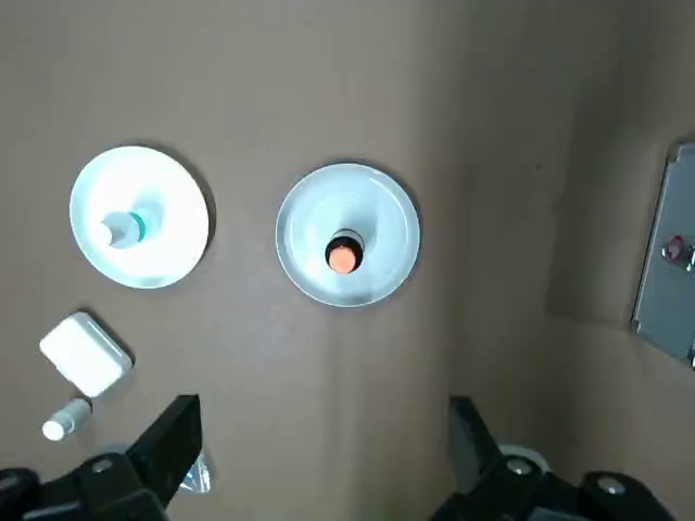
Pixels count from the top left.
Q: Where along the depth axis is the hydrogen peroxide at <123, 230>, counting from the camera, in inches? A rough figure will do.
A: 20 inches
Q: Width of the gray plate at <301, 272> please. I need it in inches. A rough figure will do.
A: 7 inches
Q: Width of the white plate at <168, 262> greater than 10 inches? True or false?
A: false
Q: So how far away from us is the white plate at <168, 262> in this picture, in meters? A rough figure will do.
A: 0.56 meters
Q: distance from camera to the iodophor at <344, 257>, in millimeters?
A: 459 millimeters
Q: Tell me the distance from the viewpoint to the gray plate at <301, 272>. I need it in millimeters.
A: 560 millimeters
